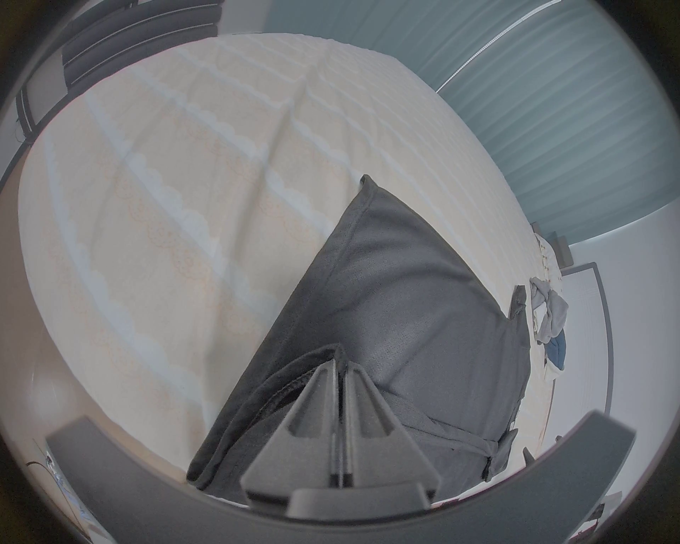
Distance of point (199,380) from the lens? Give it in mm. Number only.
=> 83
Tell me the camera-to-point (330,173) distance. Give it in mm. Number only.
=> 162
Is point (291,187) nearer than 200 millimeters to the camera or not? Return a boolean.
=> true
